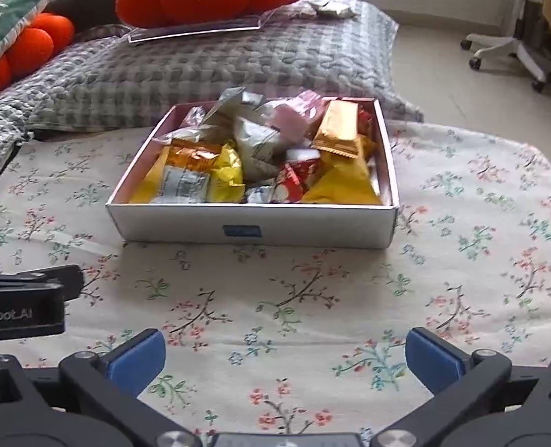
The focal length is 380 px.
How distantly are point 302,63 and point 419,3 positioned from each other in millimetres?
1950

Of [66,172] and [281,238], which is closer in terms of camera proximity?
[281,238]

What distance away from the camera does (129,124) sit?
51.2cm

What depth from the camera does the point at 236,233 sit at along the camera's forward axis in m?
0.315

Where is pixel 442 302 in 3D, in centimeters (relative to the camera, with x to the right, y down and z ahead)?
(13.1, 6.1, 26.9)

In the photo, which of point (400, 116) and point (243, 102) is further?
point (400, 116)

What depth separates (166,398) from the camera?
0.230m

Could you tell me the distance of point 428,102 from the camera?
1200mm

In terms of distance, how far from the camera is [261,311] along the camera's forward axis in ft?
0.904

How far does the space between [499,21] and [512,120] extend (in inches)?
48.71

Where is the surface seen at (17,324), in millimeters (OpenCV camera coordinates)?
(-101, 37, 117)

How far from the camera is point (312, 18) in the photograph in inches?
24.71

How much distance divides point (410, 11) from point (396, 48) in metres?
0.539

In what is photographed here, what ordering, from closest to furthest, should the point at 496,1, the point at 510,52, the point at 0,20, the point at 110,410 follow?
the point at 110,410 → the point at 0,20 → the point at 510,52 → the point at 496,1

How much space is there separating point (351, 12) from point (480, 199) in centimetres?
47.9

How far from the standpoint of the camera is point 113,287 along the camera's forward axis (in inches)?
12.10

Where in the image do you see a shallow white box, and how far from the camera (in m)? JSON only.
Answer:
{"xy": [253, 227], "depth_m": 0.308}

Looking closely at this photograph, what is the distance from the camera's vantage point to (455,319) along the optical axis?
0.256 metres
